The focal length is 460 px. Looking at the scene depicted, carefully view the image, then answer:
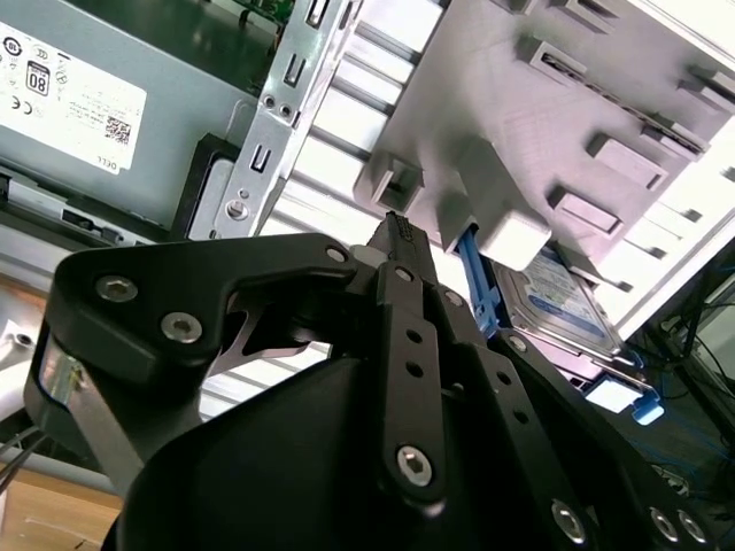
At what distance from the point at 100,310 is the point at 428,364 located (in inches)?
2.26

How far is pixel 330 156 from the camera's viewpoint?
0.359 meters

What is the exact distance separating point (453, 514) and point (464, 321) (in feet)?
0.191

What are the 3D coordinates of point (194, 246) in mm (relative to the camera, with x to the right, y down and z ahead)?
(-35, -5, 93)

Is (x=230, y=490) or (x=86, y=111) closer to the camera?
(x=230, y=490)

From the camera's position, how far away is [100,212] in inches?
8.17

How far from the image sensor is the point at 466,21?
30.0 cm

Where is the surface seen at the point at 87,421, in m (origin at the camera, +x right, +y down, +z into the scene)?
(-0.045, 0.024, 0.073)

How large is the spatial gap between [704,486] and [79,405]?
8.061 feet

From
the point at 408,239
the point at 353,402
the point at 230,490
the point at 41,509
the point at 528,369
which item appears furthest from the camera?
the point at 41,509

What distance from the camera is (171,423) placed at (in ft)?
0.232

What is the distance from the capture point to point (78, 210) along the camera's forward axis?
0.669ft

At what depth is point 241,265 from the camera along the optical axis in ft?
0.311

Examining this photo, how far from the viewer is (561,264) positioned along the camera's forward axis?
14.10 inches

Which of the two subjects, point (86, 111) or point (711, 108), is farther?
point (711, 108)

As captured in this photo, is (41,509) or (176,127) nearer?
(176,127)

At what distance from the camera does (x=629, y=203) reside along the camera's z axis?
0.360 metres

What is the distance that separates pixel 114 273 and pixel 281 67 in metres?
0.117

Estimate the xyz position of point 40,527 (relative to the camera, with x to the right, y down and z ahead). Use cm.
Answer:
(-64.1, 50.2, 88.6)

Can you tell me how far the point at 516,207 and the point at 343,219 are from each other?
18.9 cm

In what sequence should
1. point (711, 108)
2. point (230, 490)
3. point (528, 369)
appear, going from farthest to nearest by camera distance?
point (711, 108) → point (528, 369) → point (230, 490)

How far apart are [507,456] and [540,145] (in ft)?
1.029

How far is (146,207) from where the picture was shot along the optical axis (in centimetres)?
21.2
